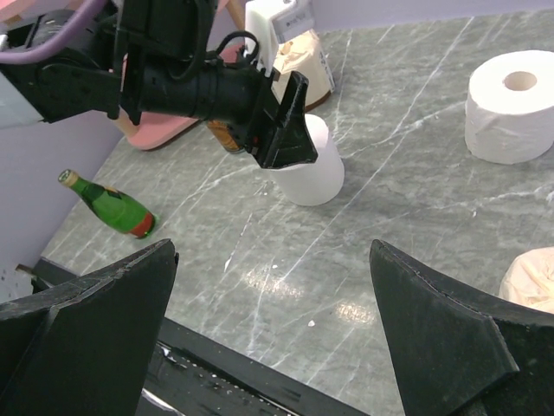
**Question:** Where's the white roll at (x=511, y=95) relative to the claw, left or right?
**Answer:** That's right.

**Question:** How far forward of the tool tip is the white roll at (x=511, y=95), along the tool axis?
**Answer:** 28.6 cm ahead.

